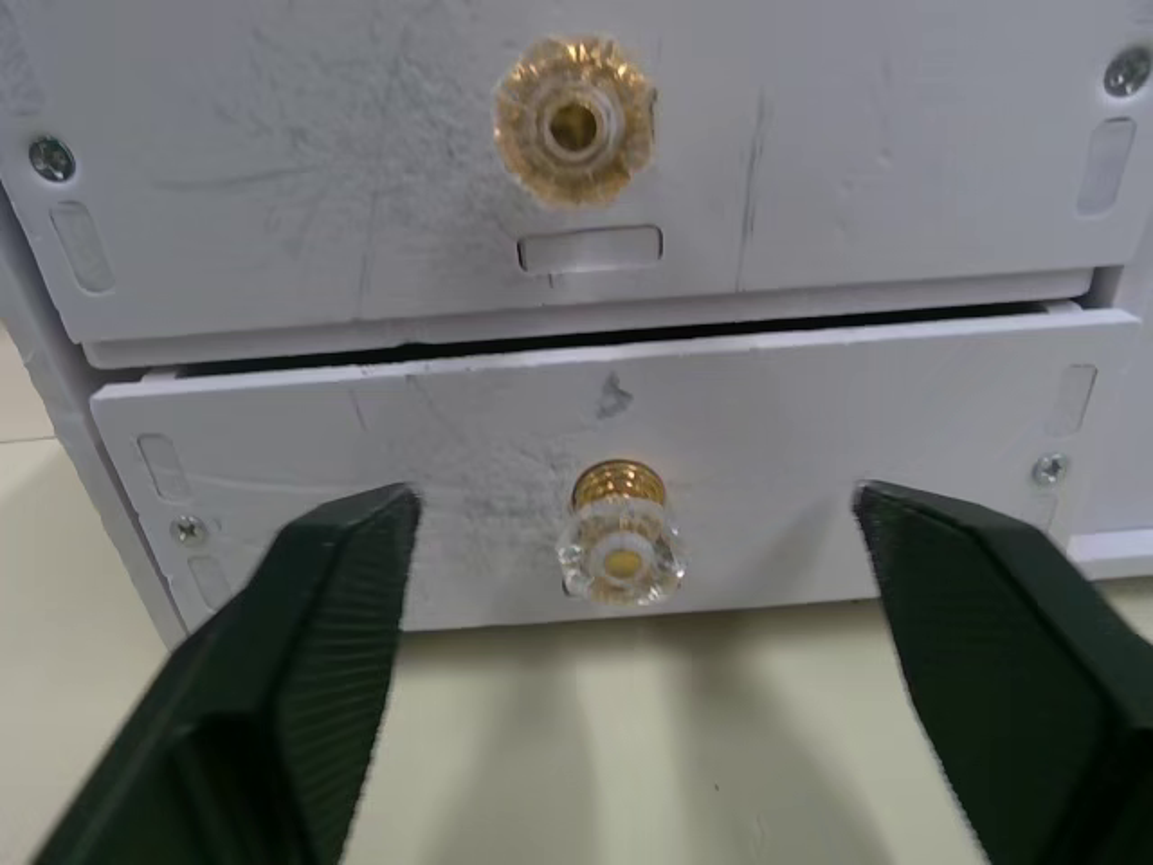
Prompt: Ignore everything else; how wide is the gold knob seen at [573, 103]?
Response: Around 0.019 m, I'd say.

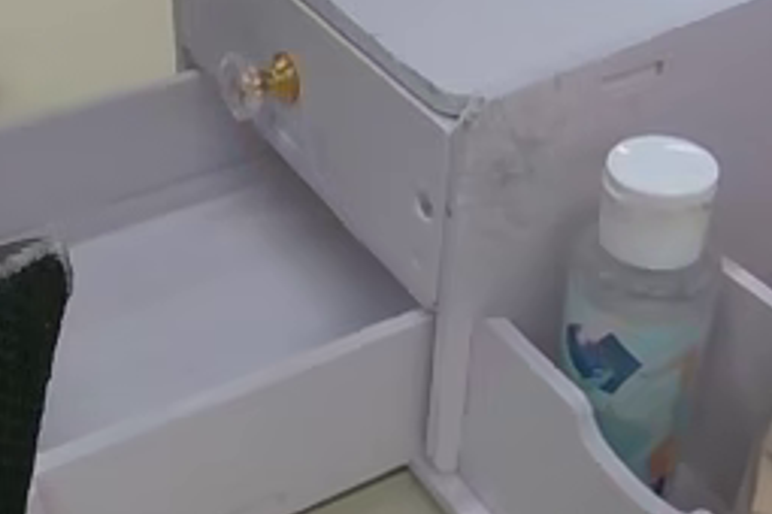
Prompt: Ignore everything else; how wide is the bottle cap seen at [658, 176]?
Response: Around 0.021 m, I'd say.

